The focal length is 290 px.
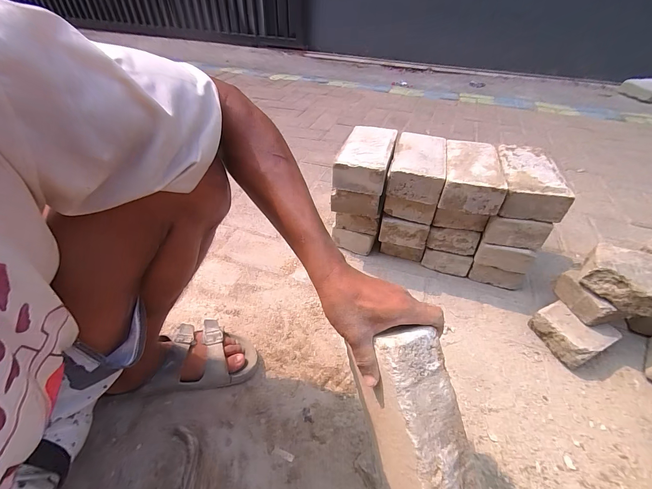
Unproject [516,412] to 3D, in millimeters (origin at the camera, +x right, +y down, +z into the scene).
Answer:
(321, 283, 485)

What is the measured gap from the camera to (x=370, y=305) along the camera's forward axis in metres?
0.280

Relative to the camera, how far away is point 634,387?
50.7 cm

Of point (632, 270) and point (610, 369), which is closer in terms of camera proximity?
point (632, 270)

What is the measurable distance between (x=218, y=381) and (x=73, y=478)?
0.221 meters

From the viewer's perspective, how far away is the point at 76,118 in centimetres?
18.0

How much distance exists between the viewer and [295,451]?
44.1 cm

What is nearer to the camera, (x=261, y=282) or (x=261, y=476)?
(x=261, y=476)

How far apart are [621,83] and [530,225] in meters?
1.792

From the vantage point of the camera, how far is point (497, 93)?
1675 millimetres

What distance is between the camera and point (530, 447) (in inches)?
17.64

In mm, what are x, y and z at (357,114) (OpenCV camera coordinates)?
(156, -641, 1416)

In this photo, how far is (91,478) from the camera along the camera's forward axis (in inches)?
16.37

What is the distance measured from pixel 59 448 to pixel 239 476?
8.82 inches

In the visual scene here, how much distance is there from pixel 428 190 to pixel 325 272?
351 mm

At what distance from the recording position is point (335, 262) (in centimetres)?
29.5

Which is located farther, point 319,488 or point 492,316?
point 492,316

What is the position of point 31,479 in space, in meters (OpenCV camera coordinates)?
(-0.301, 0.240, 0.293)

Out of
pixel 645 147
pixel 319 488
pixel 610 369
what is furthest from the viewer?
pixel 645 147

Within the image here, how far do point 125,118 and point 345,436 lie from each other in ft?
1.635

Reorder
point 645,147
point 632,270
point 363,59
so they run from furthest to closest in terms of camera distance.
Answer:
point 363,59
point 645,147
point 632,270

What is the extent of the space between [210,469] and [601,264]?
0.701m

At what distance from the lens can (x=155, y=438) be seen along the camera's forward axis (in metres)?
0.449
